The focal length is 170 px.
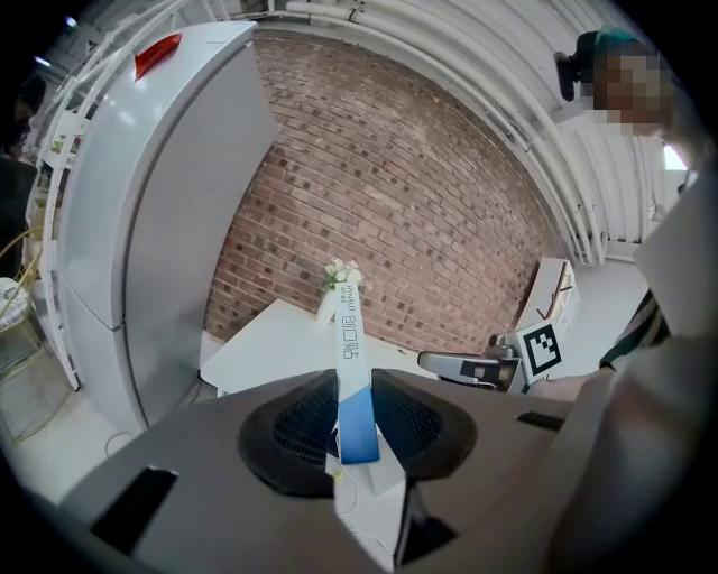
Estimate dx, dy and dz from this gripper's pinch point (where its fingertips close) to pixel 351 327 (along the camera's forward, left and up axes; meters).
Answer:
(0.012, 0.012, 0.025)

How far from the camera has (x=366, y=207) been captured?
2.640ft

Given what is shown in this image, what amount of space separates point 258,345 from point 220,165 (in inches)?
23.78

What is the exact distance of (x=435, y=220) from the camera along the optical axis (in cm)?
88.0

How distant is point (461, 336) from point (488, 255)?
61.1 centimetres

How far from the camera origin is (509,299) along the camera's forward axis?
112.9 centimetres

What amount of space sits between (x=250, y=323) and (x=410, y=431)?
0.595 metres

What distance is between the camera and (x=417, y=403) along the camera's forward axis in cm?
6.2

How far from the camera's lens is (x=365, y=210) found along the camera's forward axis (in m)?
0.807

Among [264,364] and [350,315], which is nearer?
[350,315]

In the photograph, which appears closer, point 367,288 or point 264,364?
point 264,364

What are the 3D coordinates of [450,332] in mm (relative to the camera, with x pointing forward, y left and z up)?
(1062, -641, -301)

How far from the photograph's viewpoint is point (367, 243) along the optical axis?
84.4 cm

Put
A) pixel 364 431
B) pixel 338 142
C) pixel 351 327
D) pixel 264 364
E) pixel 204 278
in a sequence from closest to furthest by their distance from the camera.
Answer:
pixel 364 431 < pixel 351 327 < pixel 264 364 < pixel 204 278 < pixel 338 142

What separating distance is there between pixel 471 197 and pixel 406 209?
0.494 m

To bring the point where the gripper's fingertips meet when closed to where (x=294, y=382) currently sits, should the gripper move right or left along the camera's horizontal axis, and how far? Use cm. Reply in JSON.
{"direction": "left", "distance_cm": 3.9}

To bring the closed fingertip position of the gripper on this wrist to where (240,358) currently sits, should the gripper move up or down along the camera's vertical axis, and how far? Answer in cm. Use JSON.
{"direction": "down", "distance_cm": 12.1}

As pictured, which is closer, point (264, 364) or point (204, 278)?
point (264, 364)

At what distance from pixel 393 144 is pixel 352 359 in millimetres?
1072

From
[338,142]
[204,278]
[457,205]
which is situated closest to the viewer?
[204,278]

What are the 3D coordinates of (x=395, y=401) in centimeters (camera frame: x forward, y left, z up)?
(7.8, -2.0, -5.9)

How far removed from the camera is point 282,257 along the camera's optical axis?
2.585 ft

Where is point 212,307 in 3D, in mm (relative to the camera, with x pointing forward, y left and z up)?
(771, 793, -106)

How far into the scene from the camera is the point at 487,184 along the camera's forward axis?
890mm

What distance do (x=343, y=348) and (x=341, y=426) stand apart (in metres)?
0.051

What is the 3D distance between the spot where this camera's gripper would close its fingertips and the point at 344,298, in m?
0.055

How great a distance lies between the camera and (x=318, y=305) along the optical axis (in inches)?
34.15
